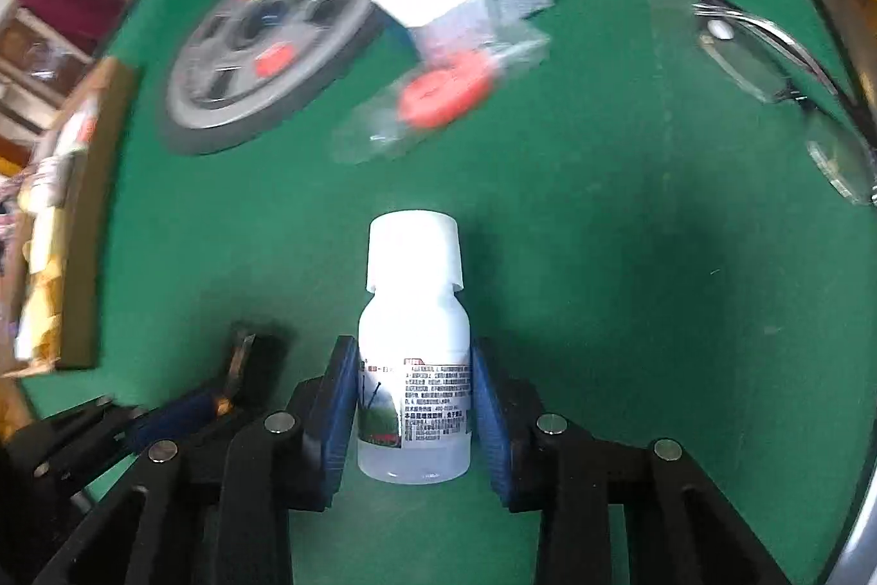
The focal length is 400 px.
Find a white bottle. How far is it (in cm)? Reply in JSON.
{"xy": [414, 328], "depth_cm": 10.6}
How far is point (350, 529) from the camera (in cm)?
13.4
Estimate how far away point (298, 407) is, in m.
0.086
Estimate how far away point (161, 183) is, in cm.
23.8
